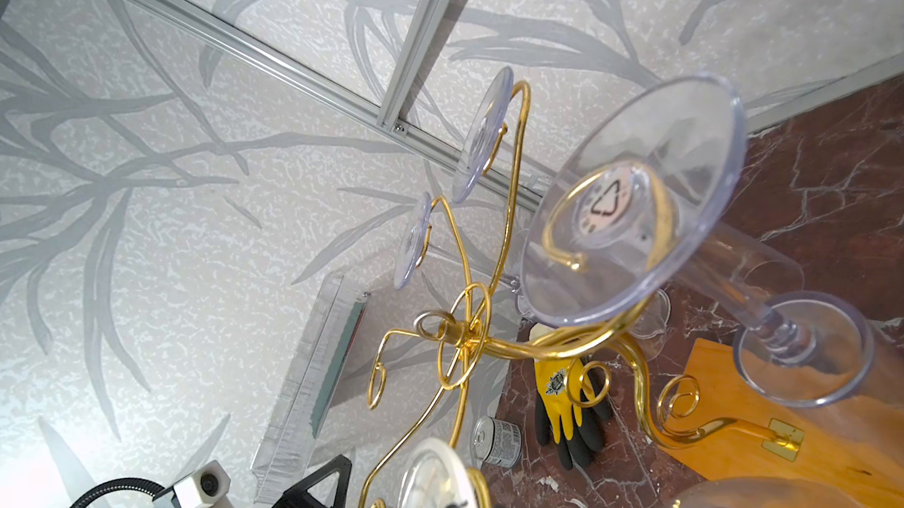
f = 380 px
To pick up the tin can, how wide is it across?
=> 3.6 inches
